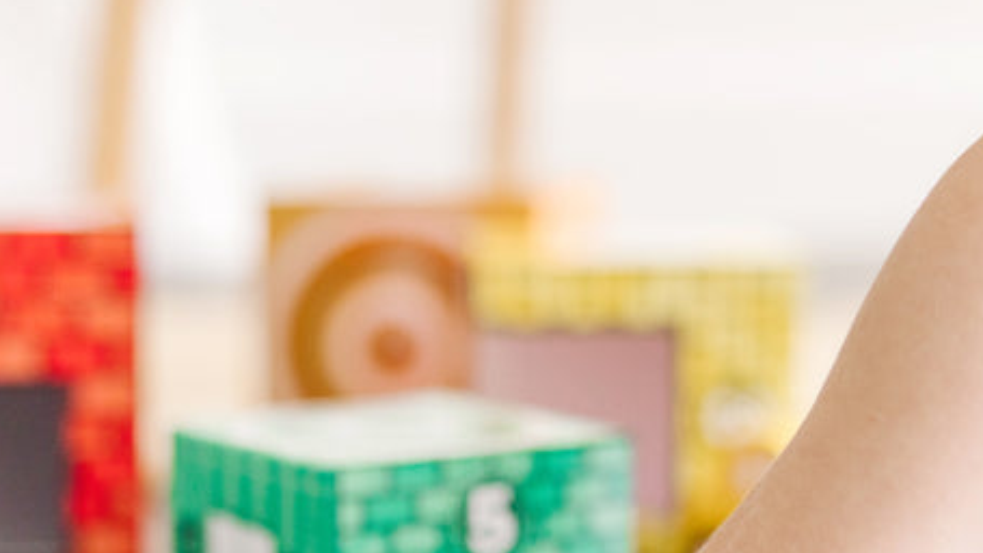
camera depth of the green garage block seen at x=418, y=517: 749 mm
